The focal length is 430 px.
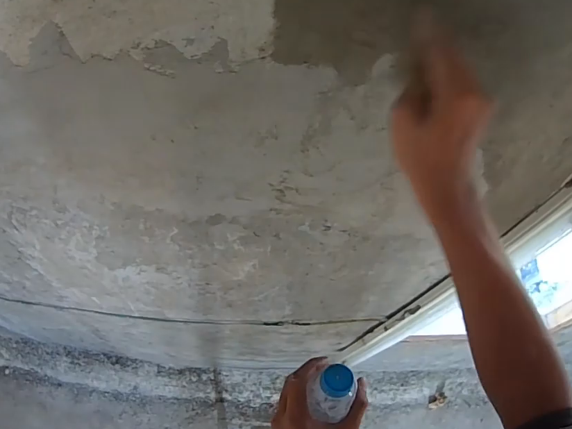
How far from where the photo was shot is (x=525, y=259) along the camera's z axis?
2.142ft

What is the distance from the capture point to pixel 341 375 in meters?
0.376

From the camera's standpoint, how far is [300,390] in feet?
1.300

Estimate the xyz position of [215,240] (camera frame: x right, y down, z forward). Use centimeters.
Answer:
(-12.6, 4.5, 75.9)

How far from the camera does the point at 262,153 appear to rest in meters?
0.542

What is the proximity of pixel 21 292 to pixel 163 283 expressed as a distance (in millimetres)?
538

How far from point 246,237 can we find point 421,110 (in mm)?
506

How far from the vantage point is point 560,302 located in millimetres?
1555

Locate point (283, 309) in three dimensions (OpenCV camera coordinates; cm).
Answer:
(-0.9, 24.2, 107.9)

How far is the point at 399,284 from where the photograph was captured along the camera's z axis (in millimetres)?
956

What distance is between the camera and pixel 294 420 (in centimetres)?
37.9

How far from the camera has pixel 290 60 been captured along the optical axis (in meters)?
0.409

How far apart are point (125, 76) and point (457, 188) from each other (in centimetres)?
35.1

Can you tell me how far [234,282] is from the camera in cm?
93.6

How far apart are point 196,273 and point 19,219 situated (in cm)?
39.0

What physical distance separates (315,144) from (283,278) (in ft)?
1.474

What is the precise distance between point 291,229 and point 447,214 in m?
0.426

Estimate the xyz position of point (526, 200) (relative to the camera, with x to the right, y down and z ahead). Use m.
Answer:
(0.389, -0.023, 0.617)
